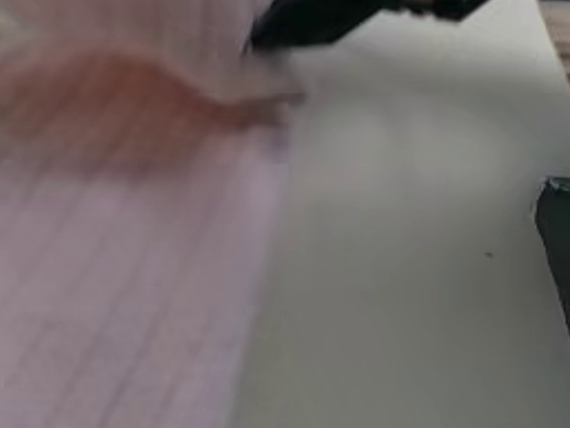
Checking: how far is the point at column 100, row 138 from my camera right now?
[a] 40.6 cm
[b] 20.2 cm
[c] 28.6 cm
c
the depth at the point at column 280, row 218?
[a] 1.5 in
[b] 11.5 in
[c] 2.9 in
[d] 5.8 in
b
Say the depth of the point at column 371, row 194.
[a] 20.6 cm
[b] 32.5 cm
b
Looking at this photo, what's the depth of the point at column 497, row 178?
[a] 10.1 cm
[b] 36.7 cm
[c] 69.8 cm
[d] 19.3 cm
b
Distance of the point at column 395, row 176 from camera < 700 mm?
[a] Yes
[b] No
a
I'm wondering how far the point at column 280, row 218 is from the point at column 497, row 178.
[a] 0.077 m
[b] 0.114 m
b
